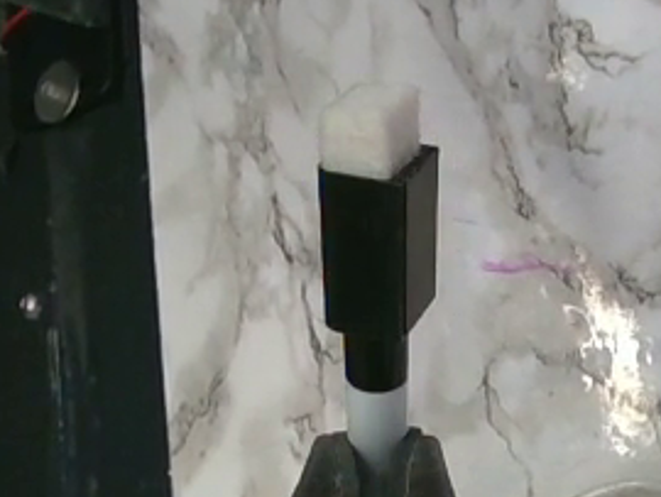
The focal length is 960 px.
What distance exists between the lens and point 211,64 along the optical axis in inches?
16.83

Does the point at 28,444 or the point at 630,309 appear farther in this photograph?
the point at 28,444

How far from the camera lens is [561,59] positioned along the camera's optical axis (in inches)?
13.00

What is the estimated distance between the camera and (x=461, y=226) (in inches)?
13.39

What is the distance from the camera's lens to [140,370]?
41.7 cm

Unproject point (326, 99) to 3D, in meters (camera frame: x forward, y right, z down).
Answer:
(0.387, -0.001, -0.058)

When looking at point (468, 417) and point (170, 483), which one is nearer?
point (468, 417)

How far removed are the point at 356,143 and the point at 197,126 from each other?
0.321 metres

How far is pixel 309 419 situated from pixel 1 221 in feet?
0.695

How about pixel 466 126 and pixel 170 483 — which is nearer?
pixel 466 126

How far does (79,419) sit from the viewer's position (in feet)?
1.418

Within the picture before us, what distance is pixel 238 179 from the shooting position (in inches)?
15.99

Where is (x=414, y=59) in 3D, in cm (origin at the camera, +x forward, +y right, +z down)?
(36.6, 3.2, -7.0)

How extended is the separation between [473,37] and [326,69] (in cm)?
6.5

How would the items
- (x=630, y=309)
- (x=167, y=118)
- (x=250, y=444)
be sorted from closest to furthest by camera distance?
(x=630, y=309), (x=250, y=444), (x=167, y=118)

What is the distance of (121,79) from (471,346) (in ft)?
0.731

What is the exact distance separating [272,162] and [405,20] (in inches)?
3.03

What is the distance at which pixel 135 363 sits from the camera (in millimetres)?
420

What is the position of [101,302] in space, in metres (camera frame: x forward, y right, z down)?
(0.438, -0.101, 0.025)

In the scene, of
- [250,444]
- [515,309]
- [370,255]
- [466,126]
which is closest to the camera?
[370,255]

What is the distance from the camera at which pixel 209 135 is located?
0.421 metres

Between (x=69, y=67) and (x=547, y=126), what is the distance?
247mm

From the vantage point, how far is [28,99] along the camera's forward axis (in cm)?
48.8
